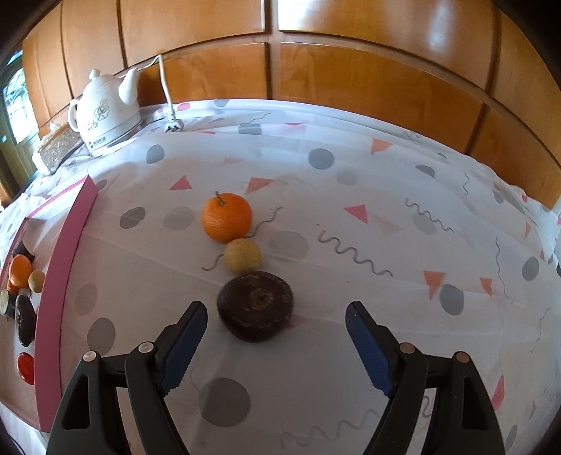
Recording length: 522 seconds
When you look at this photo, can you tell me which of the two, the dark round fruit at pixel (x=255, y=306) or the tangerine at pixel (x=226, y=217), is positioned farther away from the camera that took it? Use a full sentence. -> Comparing the tangerine at pixel (x=226, y=217) and the dark round fruit at pixel (x=255, y=306), the more distant object is the tangerine.
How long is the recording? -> 522 seconds
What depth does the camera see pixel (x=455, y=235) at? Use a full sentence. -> The depth of pixel (x=455, y=235) is 18 cm.
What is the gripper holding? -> The gripper isn't holding anything.
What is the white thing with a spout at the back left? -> It looks like a white teapot or kettle.
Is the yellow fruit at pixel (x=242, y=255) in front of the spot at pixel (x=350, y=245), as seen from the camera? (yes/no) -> Yes
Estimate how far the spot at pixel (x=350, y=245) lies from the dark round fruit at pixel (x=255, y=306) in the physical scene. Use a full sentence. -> Taking depth into account, the dark round fruit at pixel (x=255, y=306) and the spot at pixel (x=350, y=245) are 10 cm apart.
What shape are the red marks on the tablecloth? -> The red marks are triangles.
